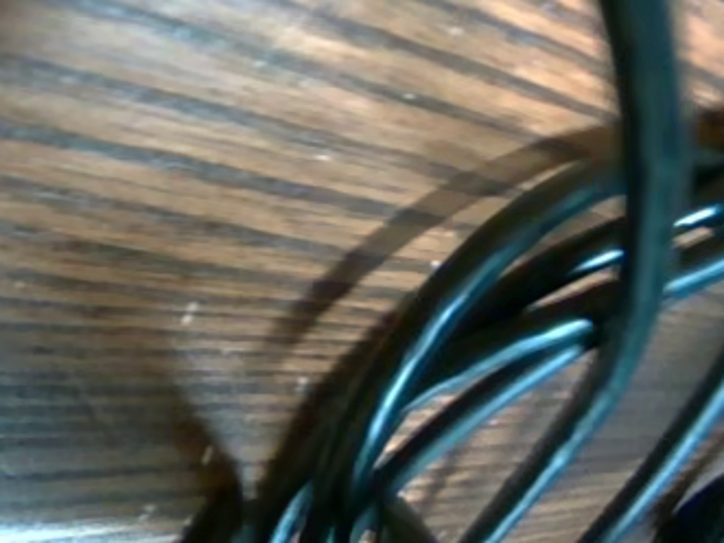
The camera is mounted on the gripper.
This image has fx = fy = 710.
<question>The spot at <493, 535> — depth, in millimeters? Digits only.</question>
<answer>134</answer>
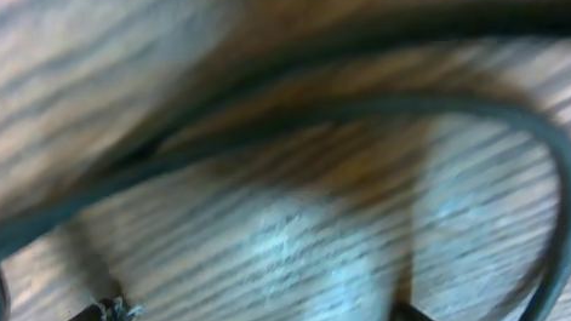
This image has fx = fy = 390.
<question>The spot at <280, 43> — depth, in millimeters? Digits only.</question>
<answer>66</answer>
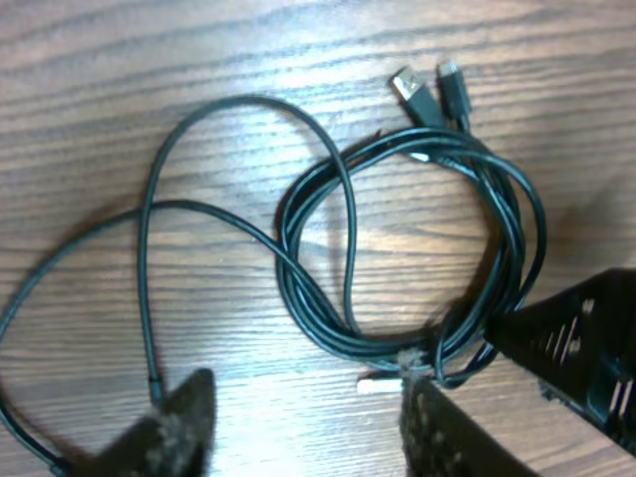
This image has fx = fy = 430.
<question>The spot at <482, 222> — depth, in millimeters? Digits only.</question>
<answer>253</answer>
